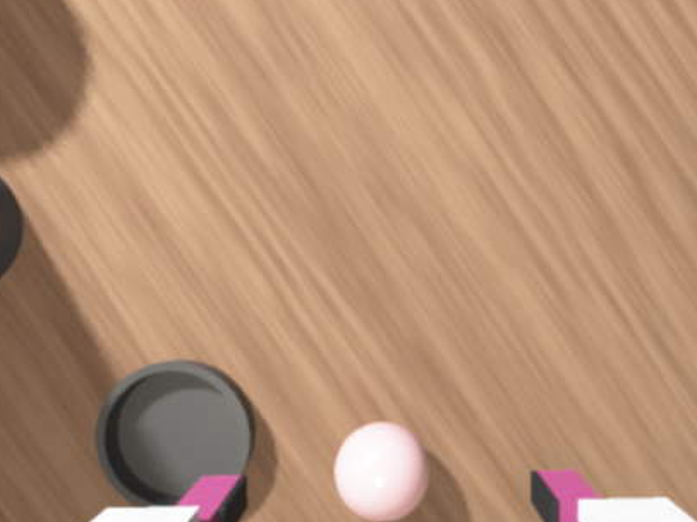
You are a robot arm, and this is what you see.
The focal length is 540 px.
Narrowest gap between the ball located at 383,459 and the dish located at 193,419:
0.039 m
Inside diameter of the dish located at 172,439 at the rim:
0.060 m
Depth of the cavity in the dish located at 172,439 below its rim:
0.010 m
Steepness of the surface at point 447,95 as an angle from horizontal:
0 degrees
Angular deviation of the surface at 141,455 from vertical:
90 degrees
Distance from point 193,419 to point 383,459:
0.094 m
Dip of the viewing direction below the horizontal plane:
84 degrees
